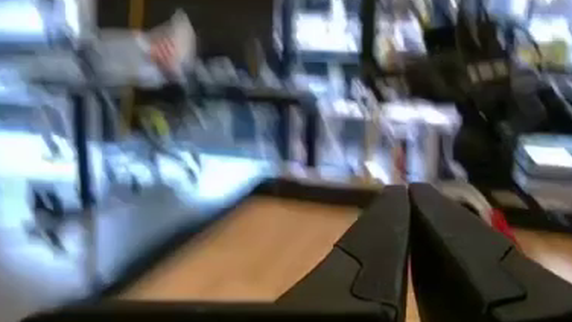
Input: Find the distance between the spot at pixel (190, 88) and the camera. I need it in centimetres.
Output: 273.8 centimetres
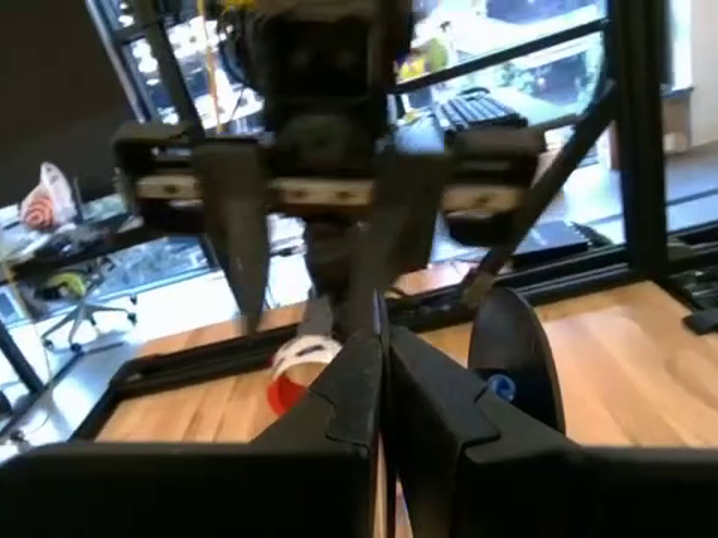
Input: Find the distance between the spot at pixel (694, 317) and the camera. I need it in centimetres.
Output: 50.0 centimetres
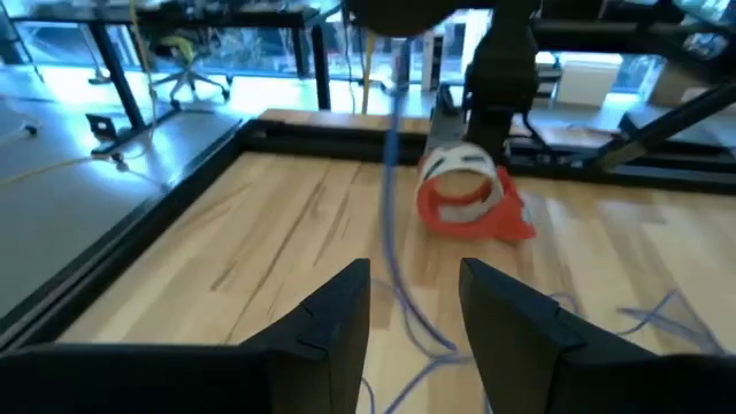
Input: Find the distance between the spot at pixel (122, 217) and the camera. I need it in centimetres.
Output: 180.9 centimetres
